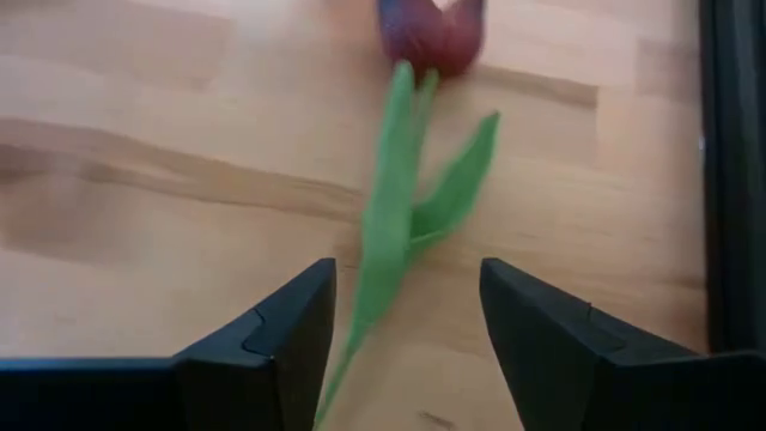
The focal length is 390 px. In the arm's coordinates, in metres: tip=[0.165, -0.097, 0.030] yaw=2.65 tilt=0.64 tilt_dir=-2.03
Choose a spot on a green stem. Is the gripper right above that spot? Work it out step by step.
Green stem: pixel (381, 256)
Spot straight below the gripper: (409, 291)
Gap right in the picture: about -0.011 m
Gap up in the picture: about 0.011 m
Picture right, in the arm's axes = (cos(yaw), sin(yaw)) = (cos(2.65), sin(2.65)) = (-0.882, 0.472)
Picture up, in the arm's axes = (-sin(yaw), cos(yaw)) = (-0.472, -0.882)
Move = gap right * picture right + gap up * picture up = -0.011 * (-0.882, 0.472) + 0.011 * (-0.472, -0.882) = (0.005, -0.015) m
New position = tip + move = (0.165, -0.097) + (0.005, -0.015) = (0.170, -0.112) m
Length of the move = sqrt(0.005^2 + (-0.015)^2) = 0.016 m
Lined up (within 0.02 m)? 0.016 < 0.02, so yes
